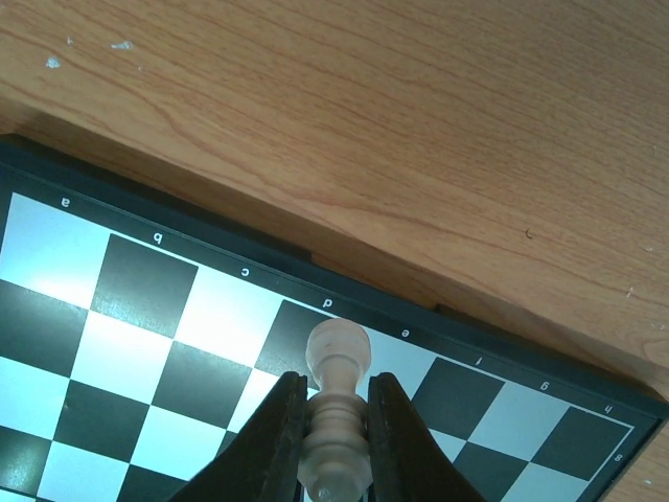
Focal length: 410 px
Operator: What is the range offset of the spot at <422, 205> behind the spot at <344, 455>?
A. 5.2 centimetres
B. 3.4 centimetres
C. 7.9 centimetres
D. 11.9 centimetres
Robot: C
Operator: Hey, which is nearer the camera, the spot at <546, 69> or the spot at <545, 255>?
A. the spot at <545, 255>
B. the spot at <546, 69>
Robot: B
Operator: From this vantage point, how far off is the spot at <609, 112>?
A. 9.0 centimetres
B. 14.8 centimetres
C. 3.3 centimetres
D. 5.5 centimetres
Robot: B
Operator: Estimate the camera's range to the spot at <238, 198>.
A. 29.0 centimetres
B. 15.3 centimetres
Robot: B
